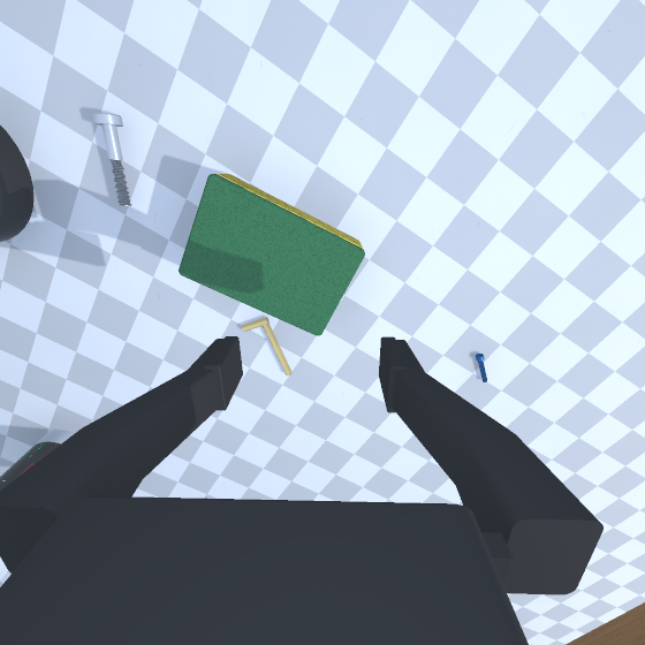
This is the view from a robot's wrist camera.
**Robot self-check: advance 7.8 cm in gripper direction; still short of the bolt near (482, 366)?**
Yes

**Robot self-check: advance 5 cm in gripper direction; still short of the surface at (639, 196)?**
Yes

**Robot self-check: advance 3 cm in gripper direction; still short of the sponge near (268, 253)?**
Yes

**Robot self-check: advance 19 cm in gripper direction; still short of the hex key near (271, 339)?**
No

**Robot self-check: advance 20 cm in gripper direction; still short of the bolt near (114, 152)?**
No

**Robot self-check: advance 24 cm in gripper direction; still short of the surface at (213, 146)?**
No

